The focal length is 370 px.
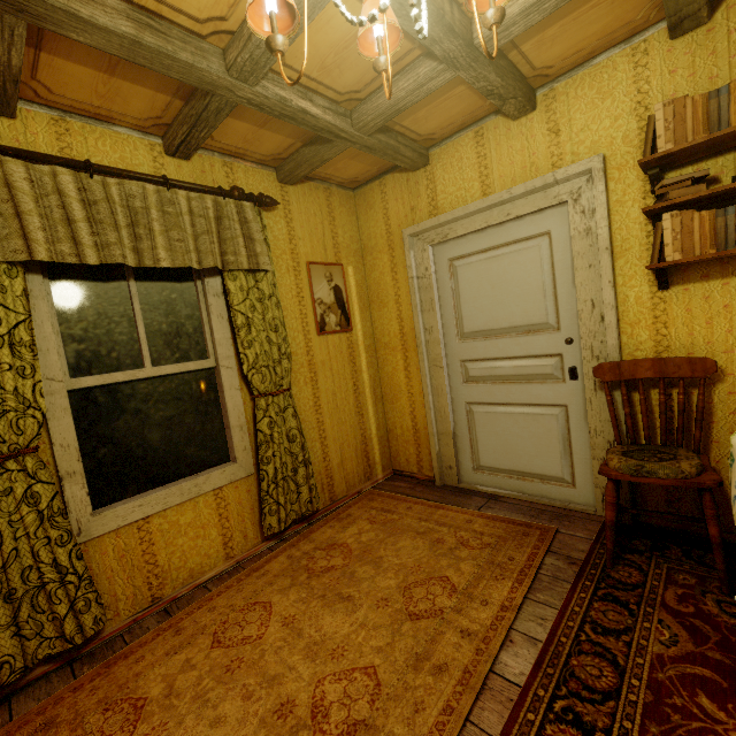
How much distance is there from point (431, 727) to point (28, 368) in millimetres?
2341

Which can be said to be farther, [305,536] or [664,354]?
[305,536]

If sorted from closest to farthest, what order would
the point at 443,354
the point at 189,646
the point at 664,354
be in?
the point at 189,646 < the point at 664,354 < the point at 443,354

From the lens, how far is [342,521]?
299 cm

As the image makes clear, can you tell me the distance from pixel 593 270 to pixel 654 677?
2.09m

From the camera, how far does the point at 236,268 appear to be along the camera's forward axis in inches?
99.3

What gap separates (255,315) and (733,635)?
9.88 feet

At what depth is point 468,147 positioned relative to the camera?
9.17ft

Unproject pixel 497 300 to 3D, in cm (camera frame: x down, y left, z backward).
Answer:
(-53, -101, -288)

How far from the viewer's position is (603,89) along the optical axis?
2195mm

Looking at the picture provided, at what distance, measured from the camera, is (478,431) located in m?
3.17

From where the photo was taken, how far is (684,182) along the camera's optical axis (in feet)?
6.03

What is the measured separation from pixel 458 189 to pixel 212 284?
201cm

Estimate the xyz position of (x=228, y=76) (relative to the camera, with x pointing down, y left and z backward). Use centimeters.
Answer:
(-141, 68, -178)

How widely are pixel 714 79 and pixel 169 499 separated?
381 cm

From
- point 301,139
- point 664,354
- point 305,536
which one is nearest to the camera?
point 664,354

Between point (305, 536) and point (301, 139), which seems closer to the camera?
point (301, 139)

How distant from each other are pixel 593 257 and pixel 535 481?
1707 millimetres

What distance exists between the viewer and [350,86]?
2152mm

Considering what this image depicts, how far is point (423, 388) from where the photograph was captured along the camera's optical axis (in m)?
3.37

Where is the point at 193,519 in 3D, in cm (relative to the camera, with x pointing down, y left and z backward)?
(99, 114, -241)

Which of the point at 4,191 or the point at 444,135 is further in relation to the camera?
the point at 444,135

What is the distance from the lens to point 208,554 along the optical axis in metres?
2.47
